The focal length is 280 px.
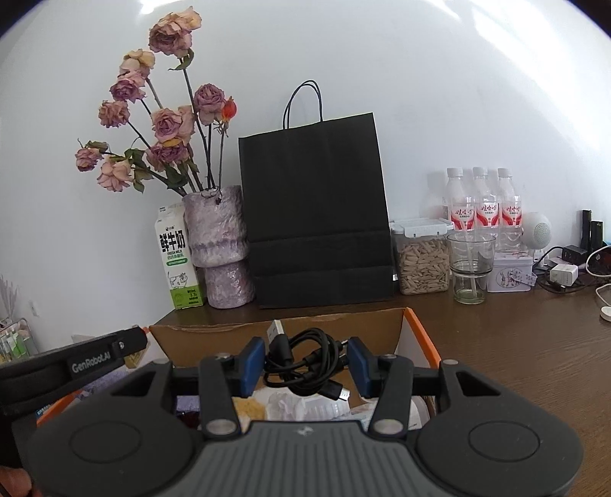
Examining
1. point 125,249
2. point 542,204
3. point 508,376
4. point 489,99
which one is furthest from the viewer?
point 125,249

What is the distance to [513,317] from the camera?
1.111 feet

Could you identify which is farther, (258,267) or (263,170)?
(258,267)

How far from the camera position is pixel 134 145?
591 millimetres

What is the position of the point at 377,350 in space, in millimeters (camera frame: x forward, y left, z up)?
(304, -80, -84)

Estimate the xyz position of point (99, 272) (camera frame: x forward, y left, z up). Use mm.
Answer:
(747, 675, 12)

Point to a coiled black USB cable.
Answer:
(306, 363)

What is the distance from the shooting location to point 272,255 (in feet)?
1.67

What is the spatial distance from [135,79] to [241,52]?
28.9 centimetres

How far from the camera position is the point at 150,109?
556 mm

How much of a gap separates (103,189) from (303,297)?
67.7cm

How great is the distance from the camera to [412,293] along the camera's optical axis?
19.30 inches

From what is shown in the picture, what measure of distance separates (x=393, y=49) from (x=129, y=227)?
79.6 centimetres

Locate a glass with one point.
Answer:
(470, 268)

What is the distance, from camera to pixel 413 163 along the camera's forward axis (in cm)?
51.4

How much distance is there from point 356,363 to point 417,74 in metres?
0.61

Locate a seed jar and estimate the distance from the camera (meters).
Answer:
[422,260], 0.466 meters

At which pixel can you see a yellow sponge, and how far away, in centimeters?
(250,408), 19.1 centimeters

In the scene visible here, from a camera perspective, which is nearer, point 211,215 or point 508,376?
point 508,376

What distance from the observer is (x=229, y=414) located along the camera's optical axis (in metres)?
0.06

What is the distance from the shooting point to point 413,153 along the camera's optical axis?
0.51m
